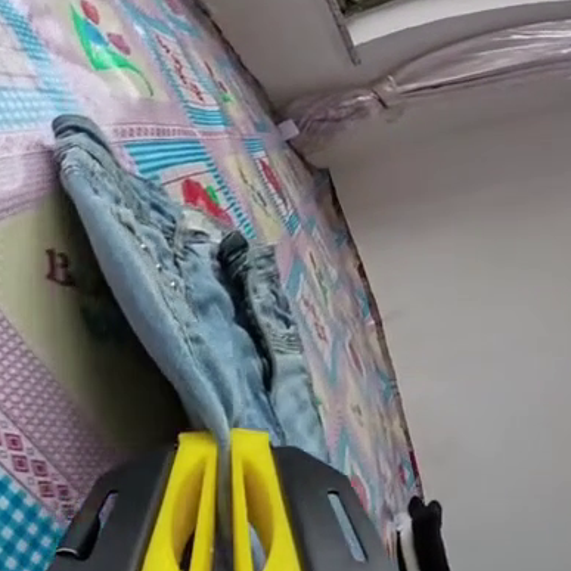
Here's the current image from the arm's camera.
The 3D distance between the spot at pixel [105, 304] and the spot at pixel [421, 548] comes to 58.3 inches.
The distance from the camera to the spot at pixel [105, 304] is 15.8 inches.
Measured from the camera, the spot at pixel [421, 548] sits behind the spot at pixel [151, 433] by 36.6 inches.
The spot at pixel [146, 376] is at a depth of 16.3 inches.
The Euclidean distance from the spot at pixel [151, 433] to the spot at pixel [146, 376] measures 2.5 inches.
